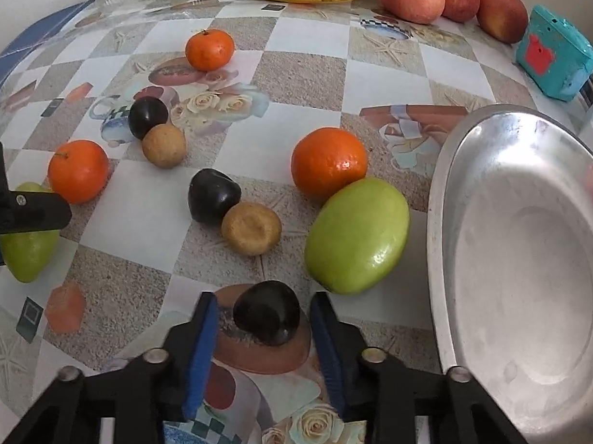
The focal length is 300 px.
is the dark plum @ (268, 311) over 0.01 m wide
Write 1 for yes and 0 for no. 1
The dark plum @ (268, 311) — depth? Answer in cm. I'd estimate 10.9 cm.
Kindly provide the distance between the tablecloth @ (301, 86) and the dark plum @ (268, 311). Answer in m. I'd say 0.150 m.
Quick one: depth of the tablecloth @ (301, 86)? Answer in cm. Roughly 18.5 cm from the viewpoint.
